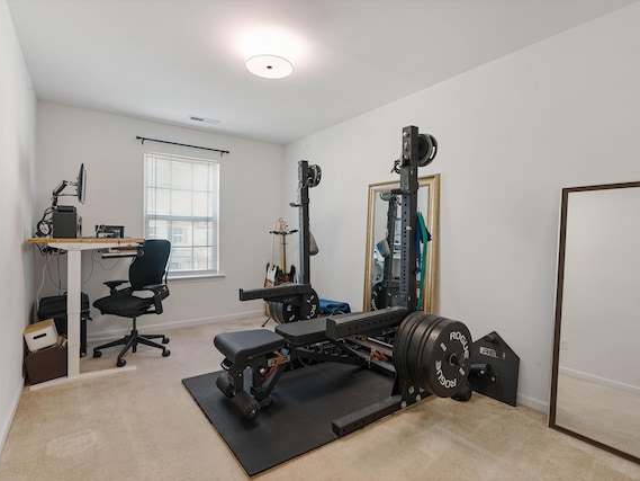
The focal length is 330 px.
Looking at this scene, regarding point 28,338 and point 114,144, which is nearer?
point 28,338

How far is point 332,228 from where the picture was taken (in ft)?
14.5

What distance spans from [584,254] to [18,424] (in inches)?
155

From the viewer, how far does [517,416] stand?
7.96 feet

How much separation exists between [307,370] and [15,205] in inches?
108

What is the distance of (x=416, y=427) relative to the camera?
7.32 feet

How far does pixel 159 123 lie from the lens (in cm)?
424

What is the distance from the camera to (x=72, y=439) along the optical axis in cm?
196

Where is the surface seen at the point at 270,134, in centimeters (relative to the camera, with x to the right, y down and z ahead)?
(-74, -156, 481)

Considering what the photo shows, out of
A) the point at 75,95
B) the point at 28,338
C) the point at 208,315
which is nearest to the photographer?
the point at 28,338

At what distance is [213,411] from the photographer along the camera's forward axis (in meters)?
2.31

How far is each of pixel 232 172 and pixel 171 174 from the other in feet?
2.79

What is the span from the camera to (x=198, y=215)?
4651 millimetres

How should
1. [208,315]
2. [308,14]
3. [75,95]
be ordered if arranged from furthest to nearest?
[208,315]
[75,95]
[308,14]

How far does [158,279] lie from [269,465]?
241 centimetres

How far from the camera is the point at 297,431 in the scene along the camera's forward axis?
211cm

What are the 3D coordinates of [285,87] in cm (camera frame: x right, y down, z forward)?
(-35, -152, 324)

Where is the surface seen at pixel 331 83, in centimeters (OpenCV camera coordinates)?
(10, -151, 317)

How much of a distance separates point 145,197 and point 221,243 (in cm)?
118

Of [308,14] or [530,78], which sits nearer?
[308,14]

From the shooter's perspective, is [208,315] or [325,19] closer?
[325,19]

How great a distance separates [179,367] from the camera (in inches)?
122

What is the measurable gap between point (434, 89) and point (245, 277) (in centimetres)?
353
